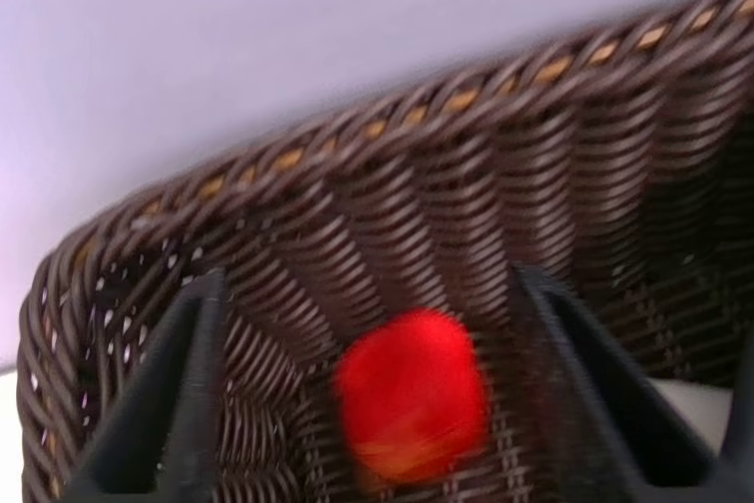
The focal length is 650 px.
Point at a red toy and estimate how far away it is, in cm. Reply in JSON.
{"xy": [405, 379], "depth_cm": 20.4}
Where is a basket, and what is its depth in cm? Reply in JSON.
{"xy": [618, 157], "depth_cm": 15.9}
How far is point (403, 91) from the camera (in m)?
0.139
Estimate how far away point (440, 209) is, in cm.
16.6
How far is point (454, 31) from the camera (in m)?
0.140
